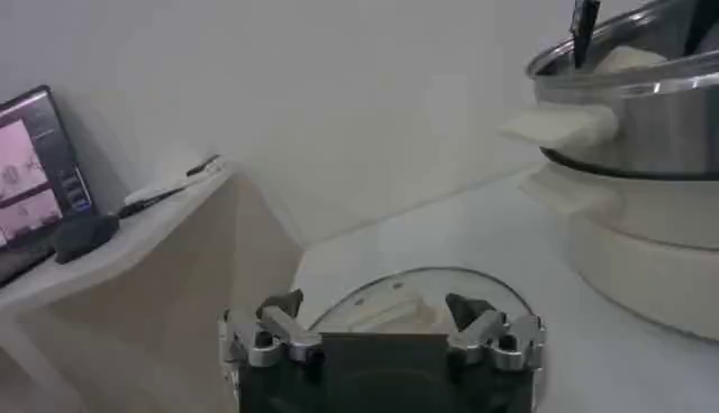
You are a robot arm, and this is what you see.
* **pixel (301, 251) z distance from camera:** 73.1 centimetres
* **viewer distance to pixel (101, 199):** 69.6 centimetres
* **farthest of pixel (666, 152) and pixel (54, 85):** Pixel (54, 85)
* **camera depth of pixel (25, 55):** 61.8 centimetres
* **direct distance pixel (54, 85)–pixel (25, 208):** 22.1 centimetres
* **measured depth of pixel (25, 208):** 65.0 centimetres
